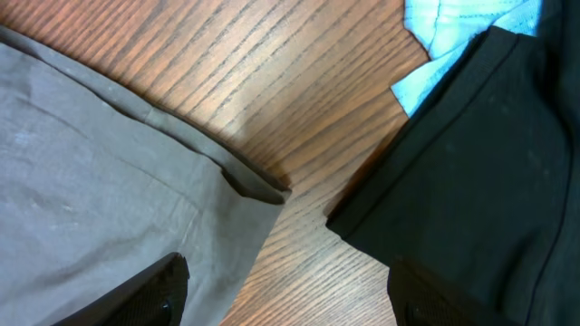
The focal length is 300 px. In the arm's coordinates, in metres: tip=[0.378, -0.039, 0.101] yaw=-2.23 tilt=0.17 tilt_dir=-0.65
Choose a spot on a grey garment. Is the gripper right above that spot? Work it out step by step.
Grey garment: pixel (125, 190)
Spot straight below the gripper: (288, 172)
Offset right in the image ≈ -0.114 m
Offset up in the image ≈ -0.014 m
Image right, in the arm's axes = (cos(yaw), sin(yaw)) = (cos(-2.23), sin(-2.23)) = (-0.612, -0.790)
Image up, in the arm's axes = (-sin(yaw), cos(yaw)) = (0.790, -0.612)
Move = offset right · image right + offset up · image up = -0.114 · (-0.612, -0.790) + (-0.014) · (0.790, -0.612) = (0.059, 0.099) m
New position = tip + move = (0.378, -0.039) + (0.059, 0.099) = (0.437, 0.060) m
Distance to move = √(0.059² + 0.099²) = 0.115 m
Lined up (within 0.02 m)? 0.115 ≥ 0.02, so no
